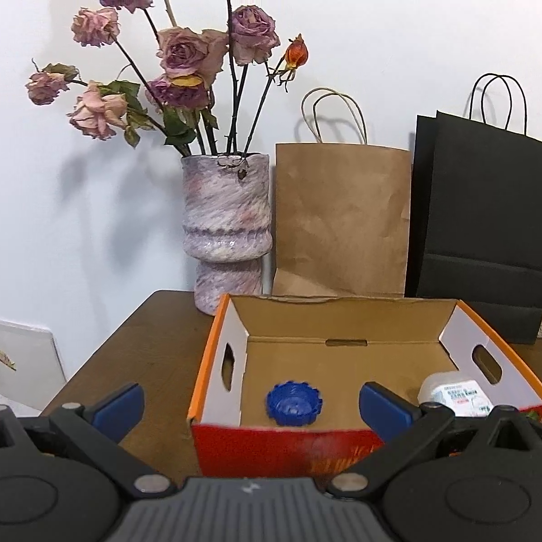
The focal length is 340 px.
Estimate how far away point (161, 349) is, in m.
0.442
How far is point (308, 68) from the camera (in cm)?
44.3
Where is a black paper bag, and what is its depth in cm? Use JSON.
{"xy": [489, 217], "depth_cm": 38.6}
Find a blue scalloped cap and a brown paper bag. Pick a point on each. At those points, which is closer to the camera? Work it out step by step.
Blue scalloped cap: at (293, 402), depth: about 31.3 cm
Brown paper bag: at (342, 217), depth: about 47.3 cm
Compare the depths: 31.3 < 47.3
Closer to the camera: blue scalloped cap
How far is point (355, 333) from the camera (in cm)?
44.8
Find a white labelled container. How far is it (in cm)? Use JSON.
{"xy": [458, 396], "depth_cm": 27.8}
